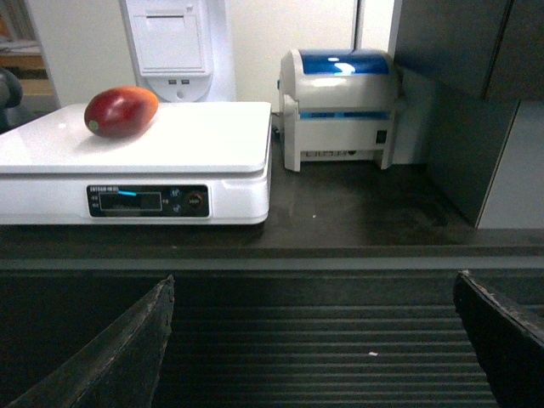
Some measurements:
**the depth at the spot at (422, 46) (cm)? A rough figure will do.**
Roughly 40 cm.

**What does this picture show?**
A dark red and orange fruit rests on a white scale with a black display panel, with a white-and-blue machine behind it on a dark surface and two dark gripper fingers at the lower edges.

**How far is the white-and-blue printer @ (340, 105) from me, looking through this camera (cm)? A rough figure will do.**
The camera is 49 cm from the white-and-blue printer @ (340, 105).

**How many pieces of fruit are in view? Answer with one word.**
One

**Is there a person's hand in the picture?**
No, there isn't.

